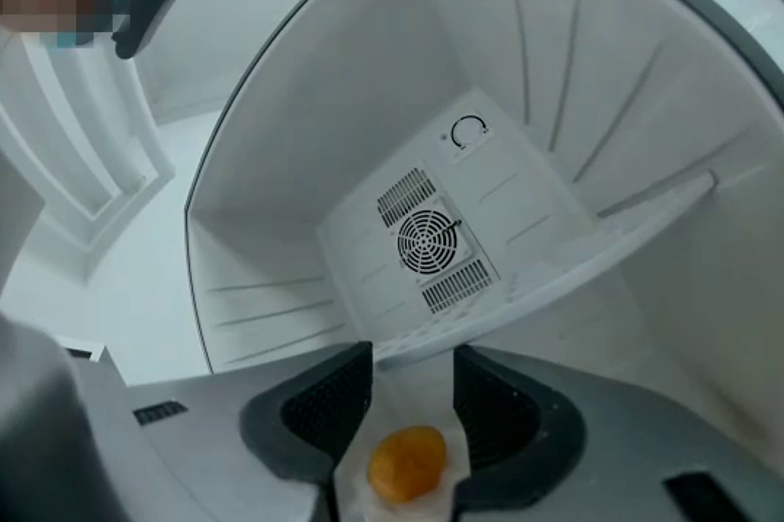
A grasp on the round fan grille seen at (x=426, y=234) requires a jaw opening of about 3.0 inches.
